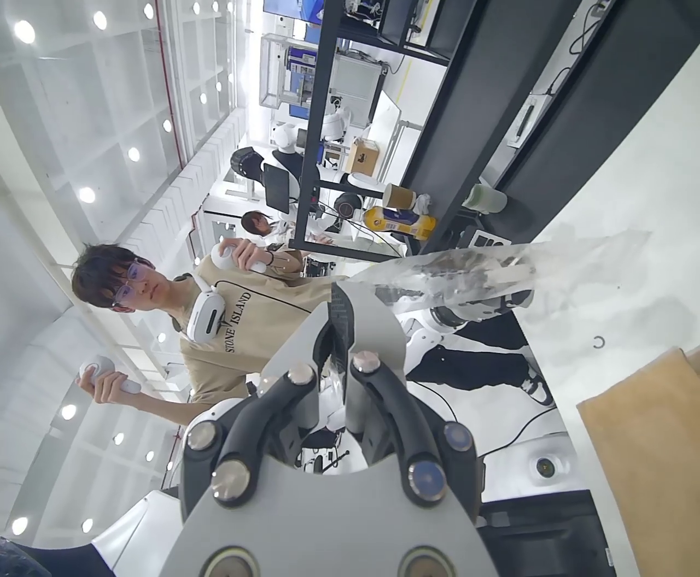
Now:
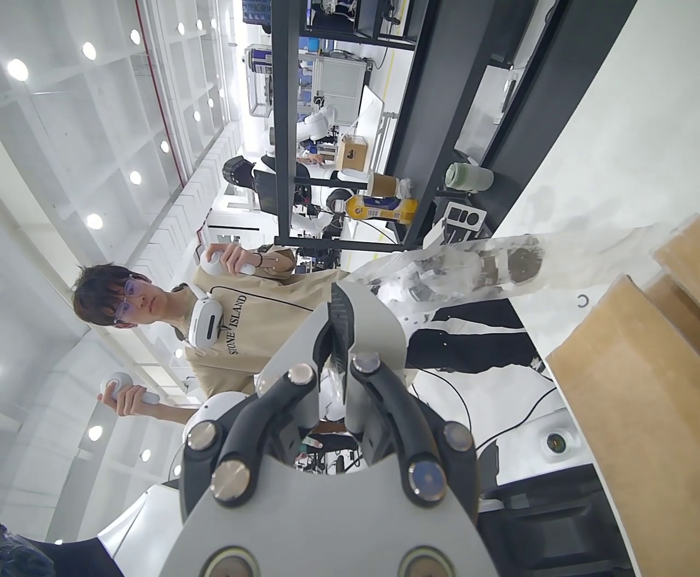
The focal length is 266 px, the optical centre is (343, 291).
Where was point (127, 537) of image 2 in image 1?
[127, 547]
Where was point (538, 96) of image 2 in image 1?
[562, 127]
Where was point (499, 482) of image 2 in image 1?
[483, 499]
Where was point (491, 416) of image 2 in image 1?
[480, 434]
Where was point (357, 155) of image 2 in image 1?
[368, 159]
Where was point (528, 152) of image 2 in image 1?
[545, 181]
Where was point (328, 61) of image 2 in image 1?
[345, 60]
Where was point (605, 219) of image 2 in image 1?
[630, 266]
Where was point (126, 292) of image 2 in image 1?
[129, 276]
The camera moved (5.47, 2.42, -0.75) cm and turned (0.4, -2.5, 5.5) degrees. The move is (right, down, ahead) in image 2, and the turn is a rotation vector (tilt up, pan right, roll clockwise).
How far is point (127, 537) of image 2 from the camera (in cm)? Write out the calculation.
Match in image 1: (127, 547)
Lens distortion: too large to triangulate
Depth by eye ≈ 31.3 cm
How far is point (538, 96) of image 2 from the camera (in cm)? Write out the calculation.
Match in image 1: (562, 127)
Lens distortion: too large to triangulate
Depth by eye ≈ 65.4 cm
